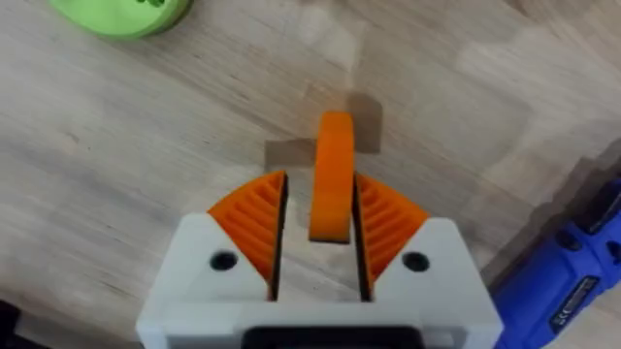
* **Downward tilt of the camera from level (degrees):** 65 degrees
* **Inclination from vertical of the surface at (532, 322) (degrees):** 68 degrees
